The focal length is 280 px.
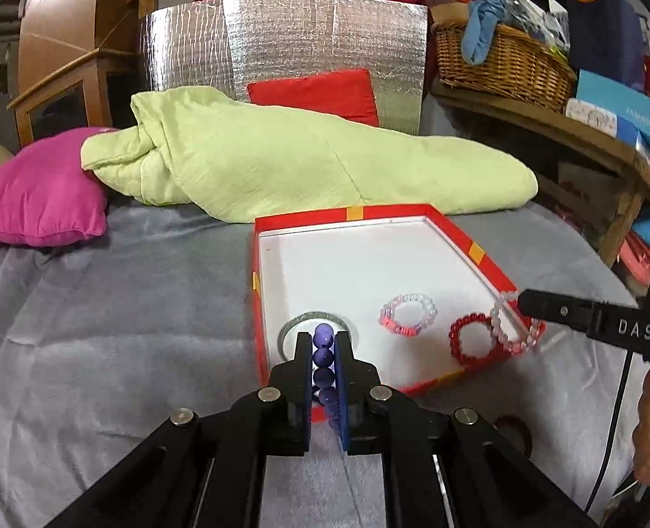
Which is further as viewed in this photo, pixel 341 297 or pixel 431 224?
pixel 431 224

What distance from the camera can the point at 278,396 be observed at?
0.076 meters

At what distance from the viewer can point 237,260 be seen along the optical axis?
1.137 feet

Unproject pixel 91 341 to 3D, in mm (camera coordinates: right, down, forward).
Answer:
(-257, 85, 220)

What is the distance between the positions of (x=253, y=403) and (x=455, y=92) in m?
1.022

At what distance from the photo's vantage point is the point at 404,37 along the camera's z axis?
0.719m

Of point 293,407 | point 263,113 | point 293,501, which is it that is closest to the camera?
point 293,407

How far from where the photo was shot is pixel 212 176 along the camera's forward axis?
14.08 inches

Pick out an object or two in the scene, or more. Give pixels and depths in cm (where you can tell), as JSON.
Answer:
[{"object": "magenta pillow", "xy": [32, 197]}, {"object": "green quilt", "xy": [296, 165], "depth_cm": 39.0}, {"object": "pale pink bead bracelet", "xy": [510, 329]}, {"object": "red cushion", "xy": [314, 94], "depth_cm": 78.6}, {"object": "wicker basket", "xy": [501, 65], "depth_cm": 49.3}, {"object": "purple bead bracelet", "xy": [324, 361]}]

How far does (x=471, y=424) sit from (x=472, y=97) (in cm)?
93.0

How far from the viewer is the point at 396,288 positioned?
0.297m

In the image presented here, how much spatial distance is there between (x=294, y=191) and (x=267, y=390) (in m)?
0.362

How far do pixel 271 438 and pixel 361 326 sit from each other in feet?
0.648

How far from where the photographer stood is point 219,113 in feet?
1.254

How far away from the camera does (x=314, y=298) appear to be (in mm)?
287

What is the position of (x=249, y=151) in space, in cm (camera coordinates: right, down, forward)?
(-10.7, -16.1, 36.6)

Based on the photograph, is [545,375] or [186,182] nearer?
[545,375]

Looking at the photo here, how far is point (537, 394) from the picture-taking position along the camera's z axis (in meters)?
0.183
